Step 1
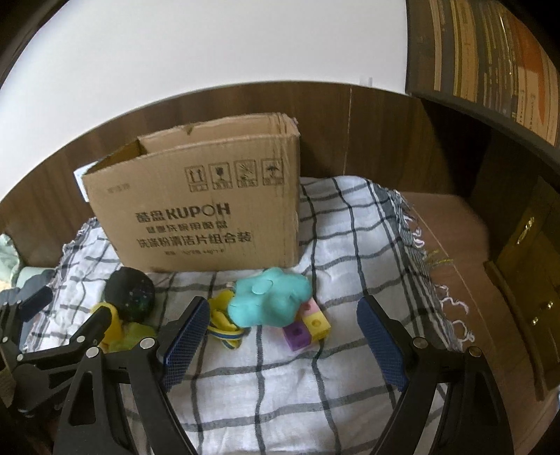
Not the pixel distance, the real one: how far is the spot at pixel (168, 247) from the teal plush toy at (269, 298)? 0.128 m or so.
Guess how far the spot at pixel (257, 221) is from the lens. 0.198 m, roughly.
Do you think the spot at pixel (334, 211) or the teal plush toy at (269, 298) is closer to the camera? Should be the teal plush toy at (269, 298).
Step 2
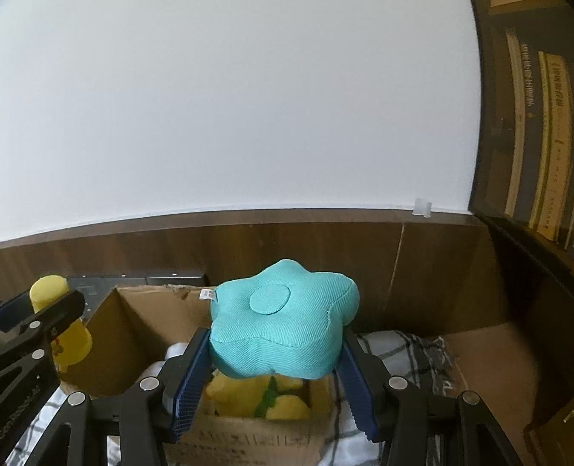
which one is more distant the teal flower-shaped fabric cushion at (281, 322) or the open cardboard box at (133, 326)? The more distant is the open cardboard box.
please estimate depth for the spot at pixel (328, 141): Somewhere near 0.294 m.
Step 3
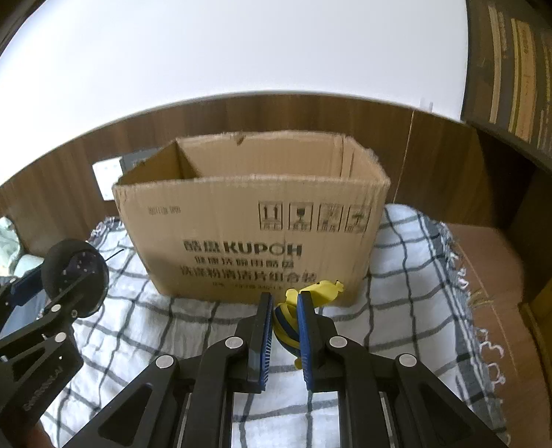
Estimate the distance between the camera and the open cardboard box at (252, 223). It's roughly 0.170 m from the lens.
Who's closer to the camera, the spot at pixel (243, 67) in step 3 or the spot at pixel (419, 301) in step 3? It looks like the spot at pixel (419, 301) in step 3 is nearer.
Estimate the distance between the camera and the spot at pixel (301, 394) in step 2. Its depth is about 0.235 m.
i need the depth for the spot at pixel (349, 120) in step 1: 0.314 m, roughly.
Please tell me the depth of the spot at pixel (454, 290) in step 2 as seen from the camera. Somewhere near 0.336 m.
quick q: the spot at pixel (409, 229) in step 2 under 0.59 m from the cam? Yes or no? yes
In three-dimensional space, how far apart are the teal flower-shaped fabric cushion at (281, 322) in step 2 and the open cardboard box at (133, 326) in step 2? My estimate is 0.274 m.
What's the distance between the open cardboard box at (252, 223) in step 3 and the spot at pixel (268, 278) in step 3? Approximately 0.064 m.
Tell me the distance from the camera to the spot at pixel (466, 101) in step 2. Roughly 0.265 m from the viewpoint.
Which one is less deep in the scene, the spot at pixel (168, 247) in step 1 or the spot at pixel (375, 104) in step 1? Should be the spot at pixel (168, 247) in step 1.
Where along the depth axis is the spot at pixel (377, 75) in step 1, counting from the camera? I'd say 0.286 m.
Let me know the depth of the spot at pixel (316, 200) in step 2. Maybe 0.324 m.
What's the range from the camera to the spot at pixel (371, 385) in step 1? Close to 0.144 m.
